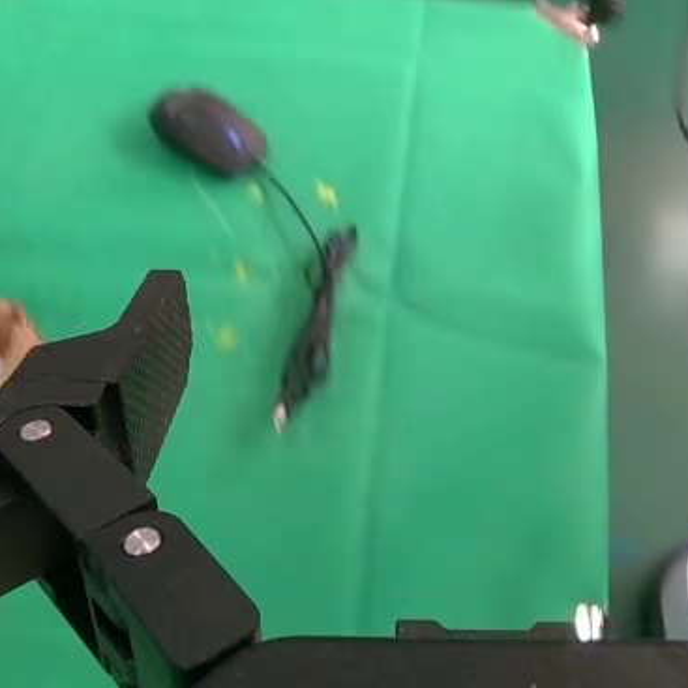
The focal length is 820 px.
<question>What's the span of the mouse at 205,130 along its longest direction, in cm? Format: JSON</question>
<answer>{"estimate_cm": 10.0}</answer>
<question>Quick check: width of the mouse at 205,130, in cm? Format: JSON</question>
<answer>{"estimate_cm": 5.4}</answer>
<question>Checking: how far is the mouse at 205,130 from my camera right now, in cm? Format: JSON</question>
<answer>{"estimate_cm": 64.1}</answer>
